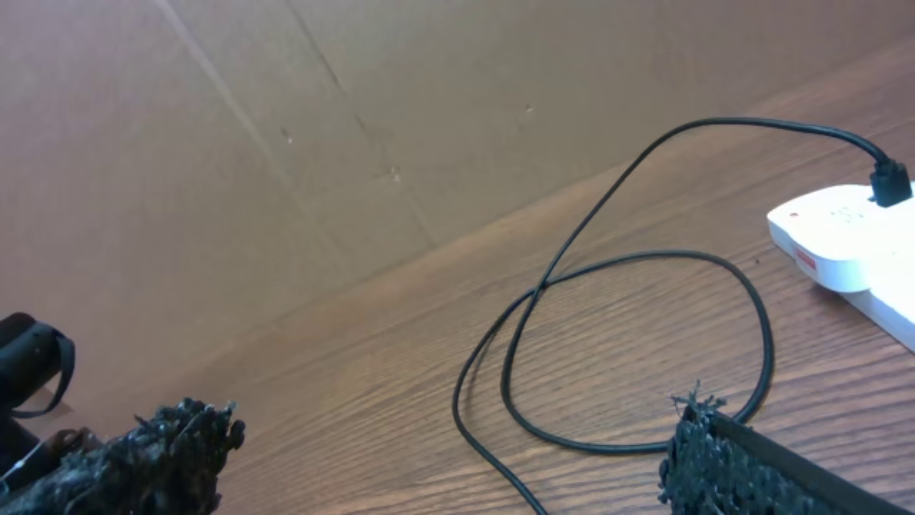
Output the position of the power strip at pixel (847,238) minus the position of the fingertips, along camera axes x right, y down, z forward, in cm. [21.4, -4.4, 15.5]
Compute the offset of the plug from the fingertips (where they meet when closed) in the camera frame, x right, y down, z forward, in cm. [22.6, -7.1, 14.2]
